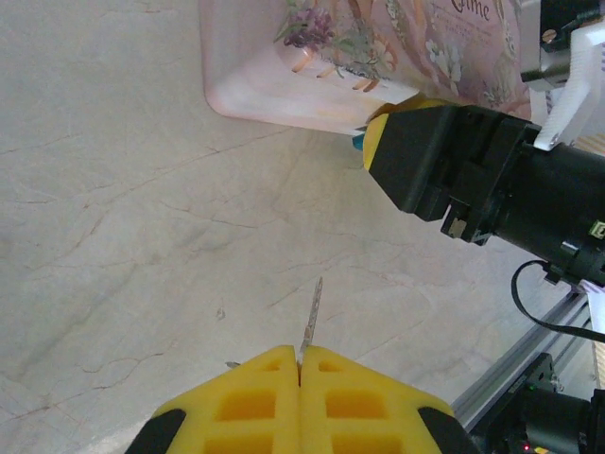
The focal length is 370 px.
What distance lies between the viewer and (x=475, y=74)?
0.784ft

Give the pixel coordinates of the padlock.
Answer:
(359, 142)

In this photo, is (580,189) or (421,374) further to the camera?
(421,374)

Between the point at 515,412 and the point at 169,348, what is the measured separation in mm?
406

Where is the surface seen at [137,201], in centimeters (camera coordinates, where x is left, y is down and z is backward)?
(8.1, -1.3, -18.7)

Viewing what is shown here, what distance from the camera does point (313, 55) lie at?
0.15 meters

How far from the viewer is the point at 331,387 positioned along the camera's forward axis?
71 millimetres

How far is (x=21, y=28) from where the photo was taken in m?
0.16

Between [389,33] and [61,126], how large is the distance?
0.532 ft

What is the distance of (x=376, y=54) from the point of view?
0.574 feet

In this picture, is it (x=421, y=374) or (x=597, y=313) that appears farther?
(x=597, y=313)

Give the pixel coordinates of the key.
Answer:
[311,317]

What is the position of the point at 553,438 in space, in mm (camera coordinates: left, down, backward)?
(-269, 220, -386)

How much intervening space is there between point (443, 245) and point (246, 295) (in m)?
0.22

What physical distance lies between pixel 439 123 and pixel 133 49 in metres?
0.16

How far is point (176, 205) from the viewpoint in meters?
0.20

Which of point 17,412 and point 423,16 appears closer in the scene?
point 17,412

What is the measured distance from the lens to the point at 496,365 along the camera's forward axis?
0.41 meters

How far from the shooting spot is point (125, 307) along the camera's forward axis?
0.18 metres
